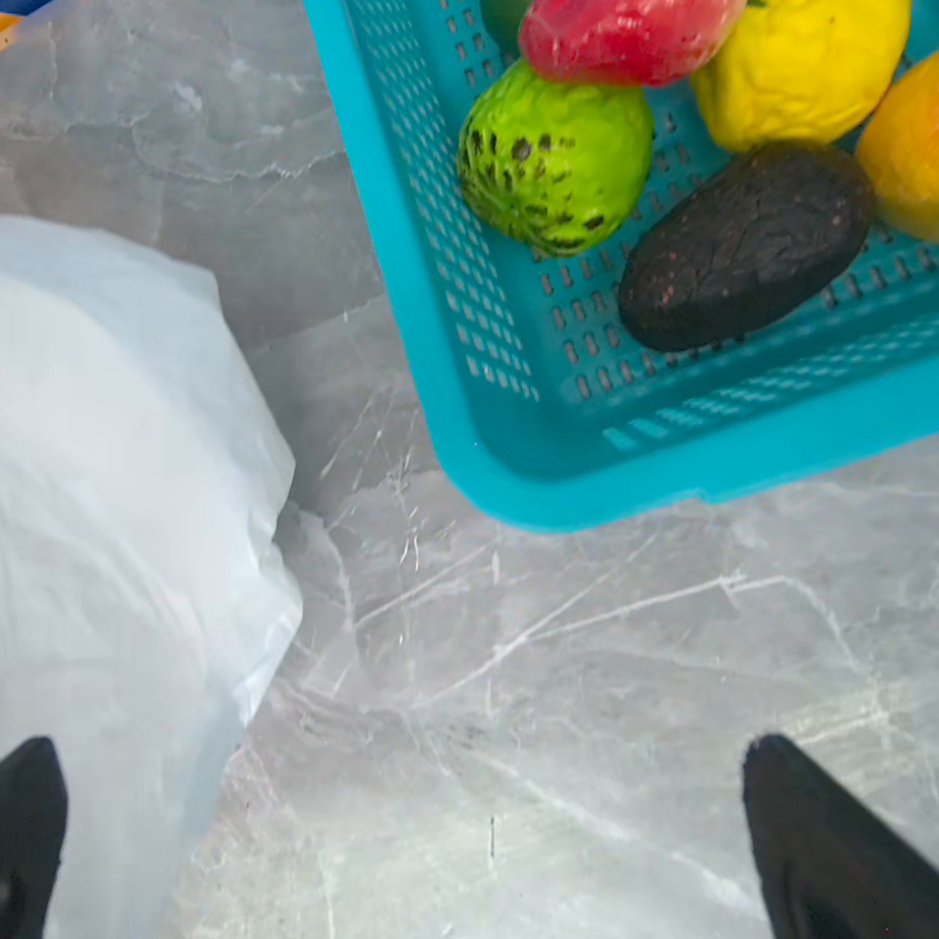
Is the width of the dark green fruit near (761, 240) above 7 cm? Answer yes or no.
No.
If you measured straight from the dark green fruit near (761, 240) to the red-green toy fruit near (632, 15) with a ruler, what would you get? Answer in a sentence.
That's roughly 8.2 cm.
